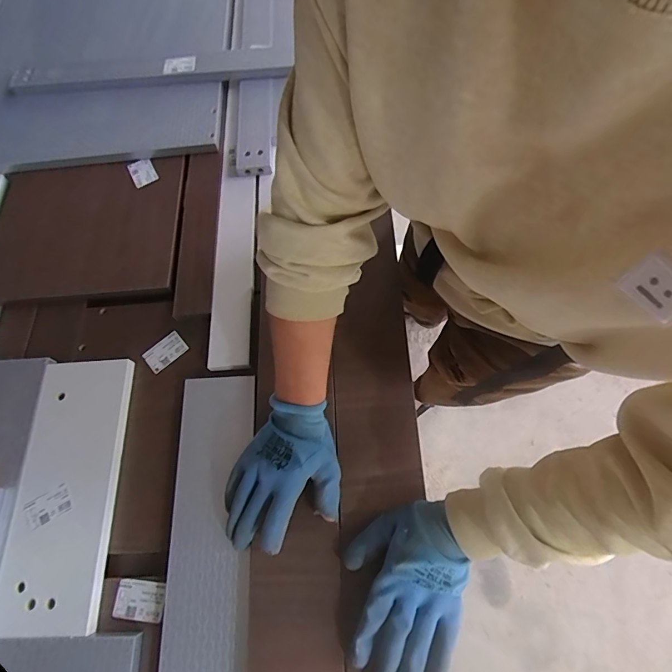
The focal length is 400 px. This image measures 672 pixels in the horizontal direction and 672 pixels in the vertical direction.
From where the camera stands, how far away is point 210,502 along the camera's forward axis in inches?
19.16

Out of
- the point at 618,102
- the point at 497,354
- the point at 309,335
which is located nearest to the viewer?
the point at 618,102

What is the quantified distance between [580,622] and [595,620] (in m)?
0.04

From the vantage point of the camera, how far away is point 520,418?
4.287ft

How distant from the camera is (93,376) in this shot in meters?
0.56

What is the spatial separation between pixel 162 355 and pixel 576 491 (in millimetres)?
529

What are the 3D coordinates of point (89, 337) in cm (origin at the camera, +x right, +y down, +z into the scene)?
(-39.2, 0.3, 61.7)

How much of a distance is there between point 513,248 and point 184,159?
0.65 m

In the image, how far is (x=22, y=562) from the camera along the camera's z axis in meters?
0.47

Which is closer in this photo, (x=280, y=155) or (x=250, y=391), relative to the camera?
(x=280, y=155)

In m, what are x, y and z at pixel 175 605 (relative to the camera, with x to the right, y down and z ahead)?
(-0.184, 0.307, 0.445)

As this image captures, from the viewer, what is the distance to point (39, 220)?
69.0 cm

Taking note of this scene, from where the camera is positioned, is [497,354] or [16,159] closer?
[497,354]

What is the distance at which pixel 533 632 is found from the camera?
108.3 cm

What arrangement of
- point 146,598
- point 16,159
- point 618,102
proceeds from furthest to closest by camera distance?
point 16,159
point 146,598
point 618,102

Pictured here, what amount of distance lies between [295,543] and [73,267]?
1.788ft

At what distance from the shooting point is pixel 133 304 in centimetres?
61.3

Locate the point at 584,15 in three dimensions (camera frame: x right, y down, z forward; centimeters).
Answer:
(9.6, -12.4, 16.0)

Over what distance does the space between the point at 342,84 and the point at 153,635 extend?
58.7 cm

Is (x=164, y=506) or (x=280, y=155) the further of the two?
(x=164, y=506)

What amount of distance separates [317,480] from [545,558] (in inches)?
8.87

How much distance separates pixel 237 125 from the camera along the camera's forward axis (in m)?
0.73

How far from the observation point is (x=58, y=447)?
525 millimetres
